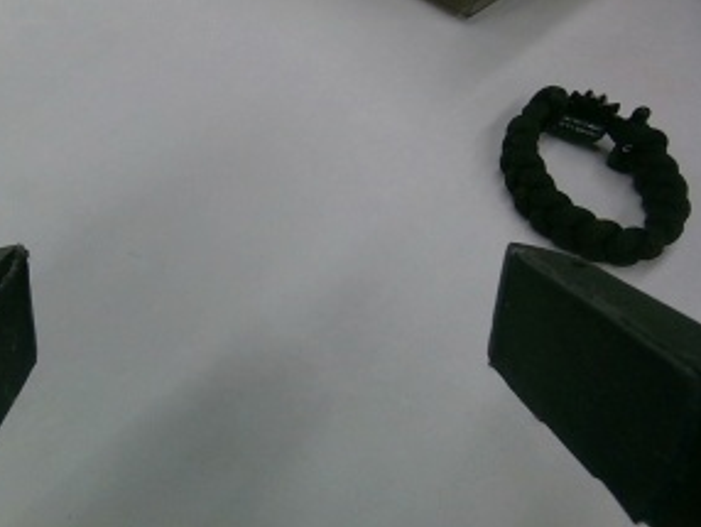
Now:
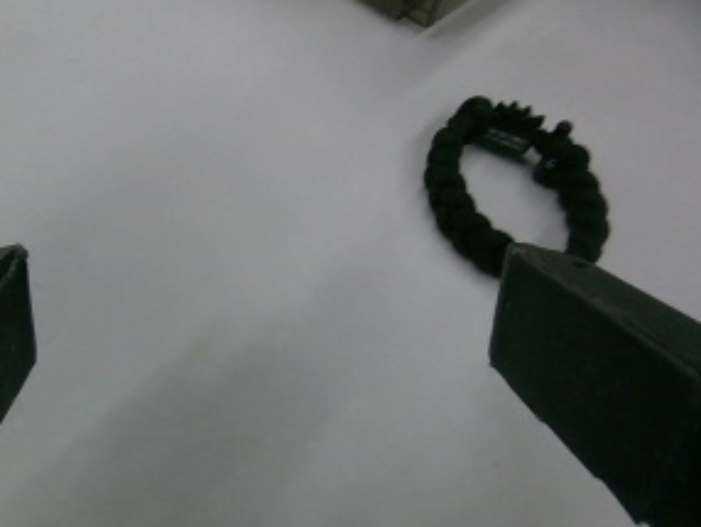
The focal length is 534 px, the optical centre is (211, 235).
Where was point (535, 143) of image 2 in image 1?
[609, 130]
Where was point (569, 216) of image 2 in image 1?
[645, 200]
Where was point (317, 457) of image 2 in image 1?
[409, 418]
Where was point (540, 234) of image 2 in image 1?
[618, 214]
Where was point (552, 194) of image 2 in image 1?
[627, 179]
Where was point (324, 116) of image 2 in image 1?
[398, 106]
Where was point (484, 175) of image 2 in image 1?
[560, 159]
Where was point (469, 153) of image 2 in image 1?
[545, 139]
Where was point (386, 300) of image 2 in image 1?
[467, 275]
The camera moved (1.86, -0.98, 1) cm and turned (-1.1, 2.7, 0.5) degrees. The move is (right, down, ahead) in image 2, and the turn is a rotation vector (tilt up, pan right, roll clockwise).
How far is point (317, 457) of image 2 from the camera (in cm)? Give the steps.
Same point in image 1: (409, 418)
Lens distortion: small
Without the rotation = (409, 418) rotated by (1.1, -2.7, -0.5) degrees = (381, 402)
Parallax in x = 381 - 317 = 64 px
Pixels from centre = 381 - 211 = 170 px
Depth = (focal length · move right - pixels from centre · move ahead) / parallax = (534 · 1.86 - 170 · 1) / 64 = (993.24 - 170) / 64 = 823.24 / 64 = 12.9 cm
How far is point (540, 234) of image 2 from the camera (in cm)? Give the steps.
Same point in image 1: (618, 214)
Lens distortion: small
Without the rotation = (618, 214) rotated by (1.1, -2.7, -0.5) degrees = (580, 201)
Parallax in x = 580 - 540 = 40 px
Pixels from centre = 580 - 211 = 369 px
Depth = (focal length · move right - pixels from centre · move ahead) / parallax = (534 · 1.86 - 369 · 1) / 40 = (993.24 - 369) / 40 = 624.24 / 40 = 15.6 cm
